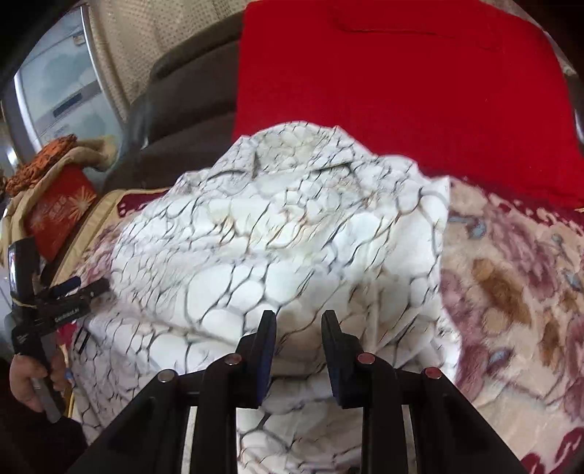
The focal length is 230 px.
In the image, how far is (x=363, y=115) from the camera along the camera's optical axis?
26.9cm

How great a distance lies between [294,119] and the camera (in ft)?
1.00

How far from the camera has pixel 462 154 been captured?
226mm

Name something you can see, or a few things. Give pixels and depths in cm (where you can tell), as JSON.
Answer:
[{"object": "red cloth", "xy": [394, 91], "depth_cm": 23.8}, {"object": "floral cover", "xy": [511, 292]}]

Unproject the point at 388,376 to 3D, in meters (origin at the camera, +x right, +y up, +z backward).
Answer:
(0.032, -0.041, -0.065)

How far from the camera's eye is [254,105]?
31.7cm

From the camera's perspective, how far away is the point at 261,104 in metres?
0.31

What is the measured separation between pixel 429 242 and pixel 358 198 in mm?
105

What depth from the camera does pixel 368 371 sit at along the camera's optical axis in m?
0.07

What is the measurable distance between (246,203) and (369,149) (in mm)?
190

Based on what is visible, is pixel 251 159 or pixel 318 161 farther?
pixel 251 159

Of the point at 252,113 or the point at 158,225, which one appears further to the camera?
the point at 252,113

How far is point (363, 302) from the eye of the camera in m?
0.13

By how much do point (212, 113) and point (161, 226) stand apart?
411 mm

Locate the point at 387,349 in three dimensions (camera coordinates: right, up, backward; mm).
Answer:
(51, -52, -111)

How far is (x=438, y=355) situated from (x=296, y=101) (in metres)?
0.37

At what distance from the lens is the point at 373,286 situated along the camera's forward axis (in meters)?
0.14

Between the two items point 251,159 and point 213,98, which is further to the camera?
point 213,98
